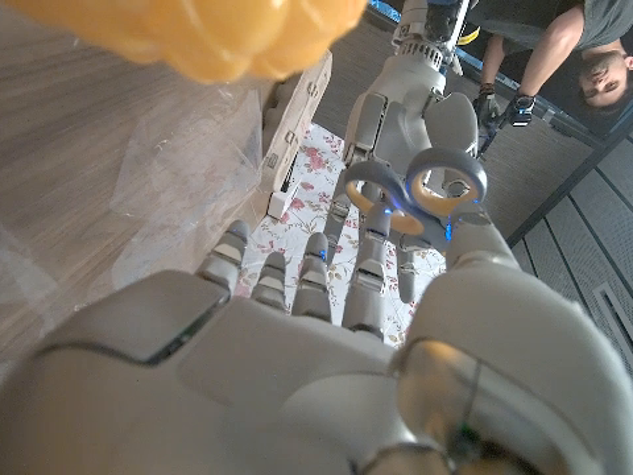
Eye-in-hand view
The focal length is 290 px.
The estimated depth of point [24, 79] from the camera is 190 mm.
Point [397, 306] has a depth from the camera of 827 mm.
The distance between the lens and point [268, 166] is 549 mm.
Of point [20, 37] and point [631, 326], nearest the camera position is point [20, 37].
